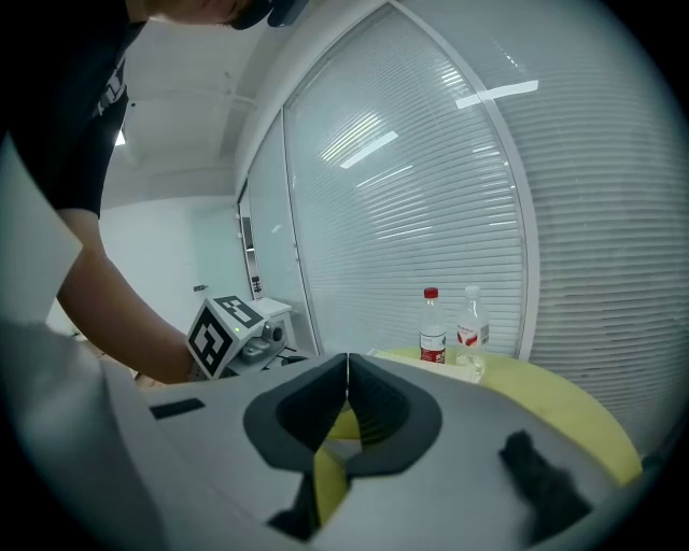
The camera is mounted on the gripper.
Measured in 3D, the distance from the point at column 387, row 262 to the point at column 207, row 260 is 111 inches.
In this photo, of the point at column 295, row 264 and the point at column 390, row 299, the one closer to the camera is the point at column 390, row 299.
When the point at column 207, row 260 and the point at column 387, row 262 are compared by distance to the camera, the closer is the point at column 387, row 262.
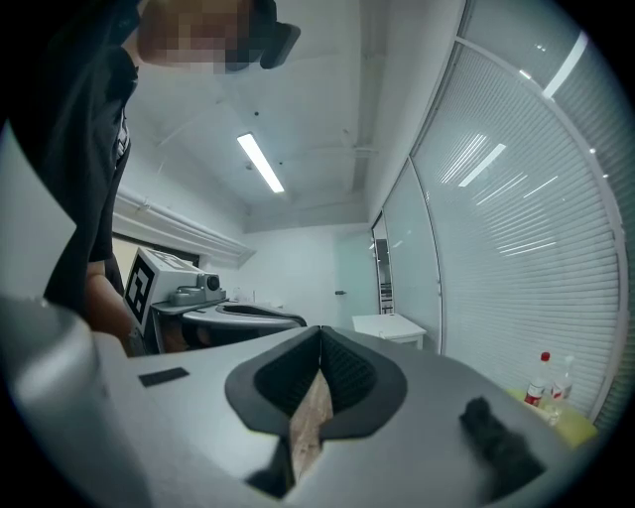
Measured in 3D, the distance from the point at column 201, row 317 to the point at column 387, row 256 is 132 inches.
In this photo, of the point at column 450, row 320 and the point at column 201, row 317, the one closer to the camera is the point at column 201, row 317.
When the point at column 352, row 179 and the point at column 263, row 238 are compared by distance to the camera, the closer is the point at column 352, row 179.
